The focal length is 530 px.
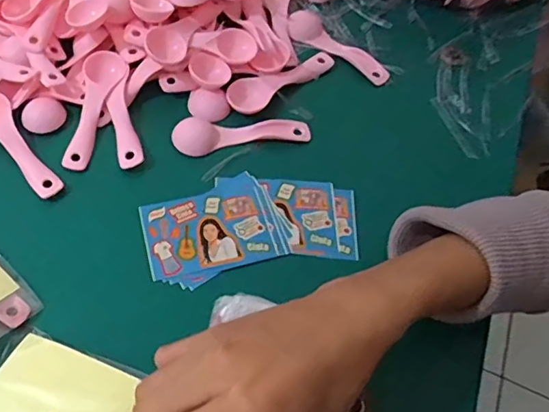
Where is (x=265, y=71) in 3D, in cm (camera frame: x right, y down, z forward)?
(-0.9, -11.6, 45.6)

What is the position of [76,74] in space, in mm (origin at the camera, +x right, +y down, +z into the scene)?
(-169, -112, 427)

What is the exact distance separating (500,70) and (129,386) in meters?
0.404

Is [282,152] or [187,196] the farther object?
[282,152]

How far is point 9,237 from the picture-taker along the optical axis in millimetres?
358

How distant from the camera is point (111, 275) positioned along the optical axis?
1.187 ft

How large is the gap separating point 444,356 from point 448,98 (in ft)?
0.713

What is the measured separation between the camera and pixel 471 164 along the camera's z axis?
45.1cm

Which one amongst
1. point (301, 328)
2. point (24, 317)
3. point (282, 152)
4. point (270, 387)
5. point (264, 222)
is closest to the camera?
point (270, 387)

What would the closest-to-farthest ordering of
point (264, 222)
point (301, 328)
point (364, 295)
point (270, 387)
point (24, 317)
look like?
1. point (270, 387)
2. point (301, 328)
3. point (364, 295)
4. point (24, 317)
5. point (264, 222)

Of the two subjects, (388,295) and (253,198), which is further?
(253,198)

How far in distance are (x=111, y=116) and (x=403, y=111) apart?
0.245m

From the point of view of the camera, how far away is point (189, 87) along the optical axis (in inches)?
17.43

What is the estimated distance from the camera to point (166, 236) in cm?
38.0

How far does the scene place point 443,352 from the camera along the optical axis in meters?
0.384

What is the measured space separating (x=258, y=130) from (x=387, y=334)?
220 millimetres

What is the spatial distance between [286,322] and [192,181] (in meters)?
0.185

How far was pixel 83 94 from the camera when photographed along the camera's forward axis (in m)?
0.420

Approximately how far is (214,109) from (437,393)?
0.868ft

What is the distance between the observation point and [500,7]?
0.528 m

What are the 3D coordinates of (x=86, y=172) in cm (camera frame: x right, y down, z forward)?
(-14.7, -2.6, 39.7)

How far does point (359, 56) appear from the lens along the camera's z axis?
0.488 metres
